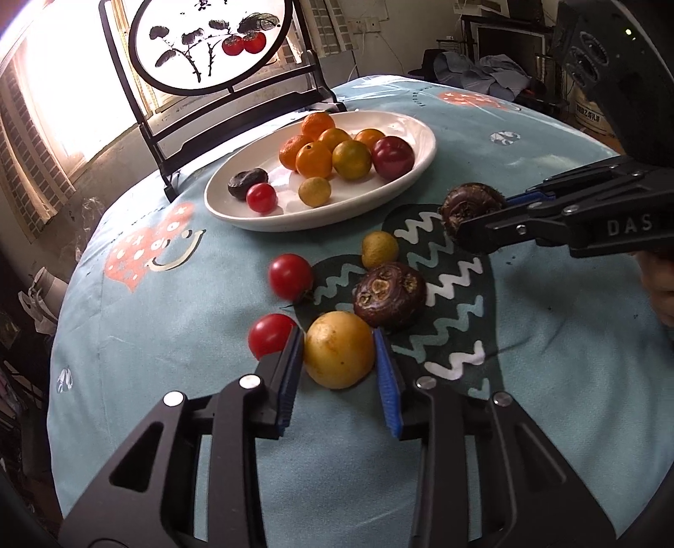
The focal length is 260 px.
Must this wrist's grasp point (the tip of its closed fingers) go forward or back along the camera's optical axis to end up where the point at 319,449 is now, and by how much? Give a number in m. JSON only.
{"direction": "back", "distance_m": 0.024}

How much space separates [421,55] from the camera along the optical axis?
3.378 feet

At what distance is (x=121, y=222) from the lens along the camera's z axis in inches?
13.99

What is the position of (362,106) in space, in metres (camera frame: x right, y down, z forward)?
(0.050, -0.308, 0.427)

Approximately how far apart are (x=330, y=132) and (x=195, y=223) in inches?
7.38

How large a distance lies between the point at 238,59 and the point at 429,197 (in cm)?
41.5

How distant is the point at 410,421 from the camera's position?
6.7cm

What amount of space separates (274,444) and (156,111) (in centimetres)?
109.7

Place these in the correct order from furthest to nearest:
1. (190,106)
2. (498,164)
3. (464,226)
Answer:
(190,106) → (498,164) → (464,226)

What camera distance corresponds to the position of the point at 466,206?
0.421 ft

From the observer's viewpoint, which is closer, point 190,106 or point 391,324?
point 391,324

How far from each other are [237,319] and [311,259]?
0.227 feet

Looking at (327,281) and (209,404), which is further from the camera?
(327,281)

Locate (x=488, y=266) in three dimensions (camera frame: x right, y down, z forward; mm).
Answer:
(105, -1, 158)

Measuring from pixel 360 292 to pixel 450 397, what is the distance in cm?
8.6

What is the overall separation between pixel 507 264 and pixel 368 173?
0.156 m

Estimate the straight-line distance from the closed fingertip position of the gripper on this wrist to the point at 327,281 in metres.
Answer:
0.056

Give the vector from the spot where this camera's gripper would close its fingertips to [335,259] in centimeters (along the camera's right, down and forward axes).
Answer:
(-0.1, -4.1, 5.6)

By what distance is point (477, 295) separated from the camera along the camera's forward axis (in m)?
0.146

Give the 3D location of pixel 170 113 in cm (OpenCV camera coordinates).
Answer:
(-65.7, -60.5, 72.9)

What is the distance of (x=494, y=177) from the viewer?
0.212m

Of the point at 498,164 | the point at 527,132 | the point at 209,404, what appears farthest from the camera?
the point at 527,132

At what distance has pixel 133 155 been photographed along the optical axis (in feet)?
2.389

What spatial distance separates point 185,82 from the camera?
1.031 ft

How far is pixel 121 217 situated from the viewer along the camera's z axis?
37.4cm

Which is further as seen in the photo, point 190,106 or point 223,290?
point 190,106

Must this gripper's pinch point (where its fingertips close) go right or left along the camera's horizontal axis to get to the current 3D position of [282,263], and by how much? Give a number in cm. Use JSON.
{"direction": "left", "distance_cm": 3.5}
